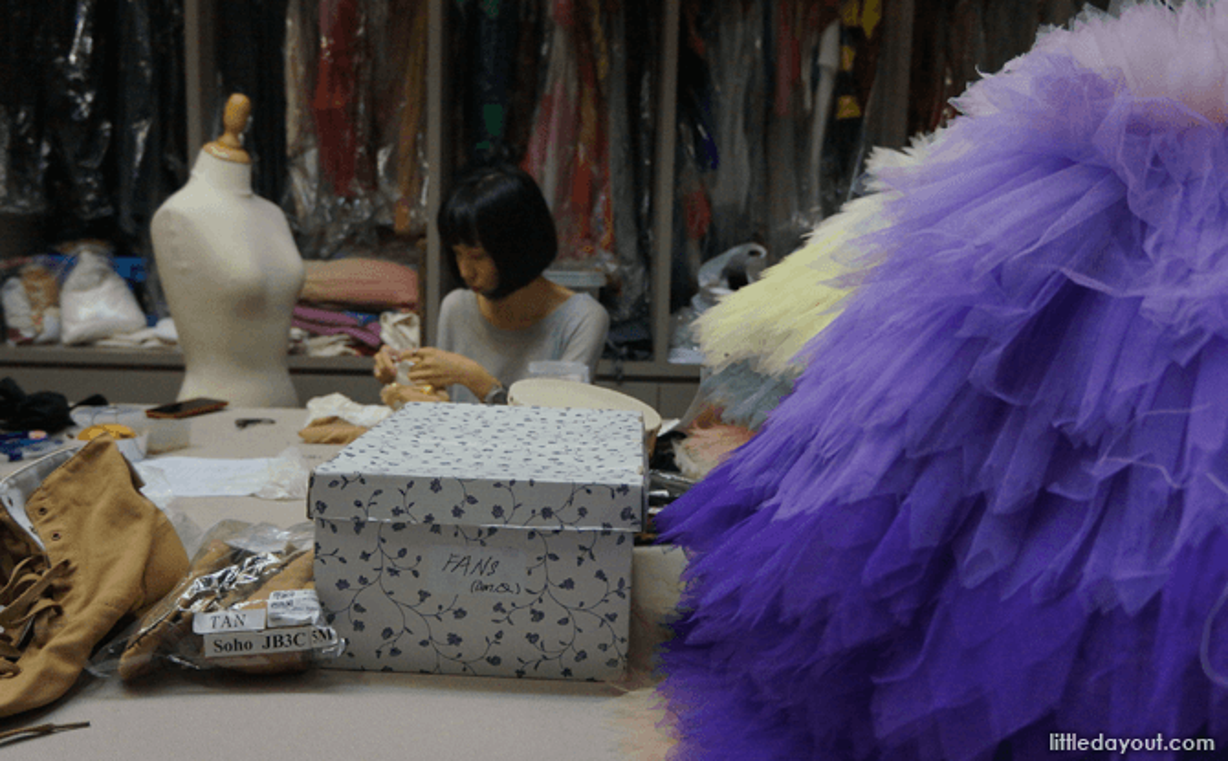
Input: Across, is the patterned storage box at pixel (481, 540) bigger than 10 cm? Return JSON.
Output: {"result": true}
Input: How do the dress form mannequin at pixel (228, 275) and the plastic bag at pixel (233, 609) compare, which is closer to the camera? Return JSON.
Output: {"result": "plastic bag"}
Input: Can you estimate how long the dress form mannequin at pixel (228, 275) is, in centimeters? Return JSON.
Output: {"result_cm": 69.1}
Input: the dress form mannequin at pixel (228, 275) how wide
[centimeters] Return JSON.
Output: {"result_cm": 31.3}
